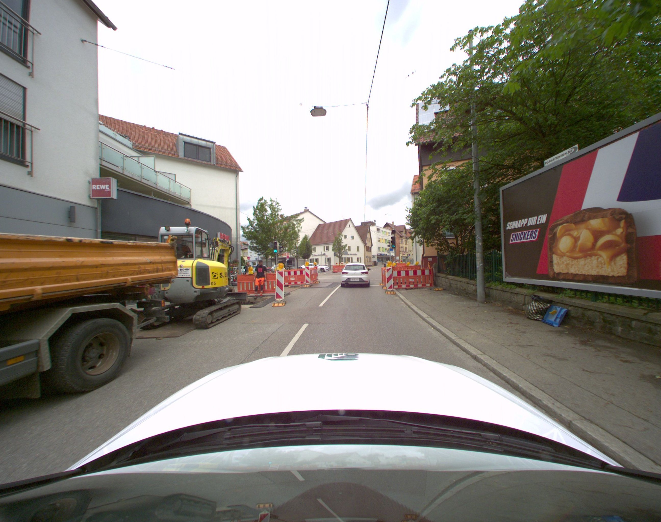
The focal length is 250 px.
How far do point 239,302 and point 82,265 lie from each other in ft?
16.6

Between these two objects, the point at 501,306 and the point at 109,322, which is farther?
the point at 501,306

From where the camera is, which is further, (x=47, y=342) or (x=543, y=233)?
(x=543, y=233)

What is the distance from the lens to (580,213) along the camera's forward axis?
496 cm

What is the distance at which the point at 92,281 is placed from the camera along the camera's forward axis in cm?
311

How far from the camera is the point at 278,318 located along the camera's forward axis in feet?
22.2

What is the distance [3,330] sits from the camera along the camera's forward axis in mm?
2801

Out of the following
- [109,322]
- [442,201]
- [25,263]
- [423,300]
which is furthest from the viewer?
[442,201]

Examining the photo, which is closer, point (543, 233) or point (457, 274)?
point (543, 233)

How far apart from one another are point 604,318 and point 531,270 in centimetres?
191

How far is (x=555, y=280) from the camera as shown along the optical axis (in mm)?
5560

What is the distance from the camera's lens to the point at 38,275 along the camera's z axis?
2557 millimetres

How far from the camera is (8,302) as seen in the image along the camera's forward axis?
7.75 ft

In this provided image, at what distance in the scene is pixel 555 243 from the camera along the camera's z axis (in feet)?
18.2

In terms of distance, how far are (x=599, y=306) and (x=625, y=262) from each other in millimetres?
917

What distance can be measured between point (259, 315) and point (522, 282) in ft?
24.2

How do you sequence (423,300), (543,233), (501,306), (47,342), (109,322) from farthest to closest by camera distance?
(423,300)
(501,306)
(543,233)
(109,322)
(47,342)

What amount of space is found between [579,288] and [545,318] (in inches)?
40.0

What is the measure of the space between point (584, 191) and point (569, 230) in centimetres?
79

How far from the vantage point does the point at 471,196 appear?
8.83 m

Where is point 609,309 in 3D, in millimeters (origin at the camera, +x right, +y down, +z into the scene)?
(4941, 887, 4461)

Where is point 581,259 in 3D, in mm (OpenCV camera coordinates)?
(4965, -11, 4979)

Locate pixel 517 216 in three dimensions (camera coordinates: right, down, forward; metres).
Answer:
(4.94, -1.16, 6.68)
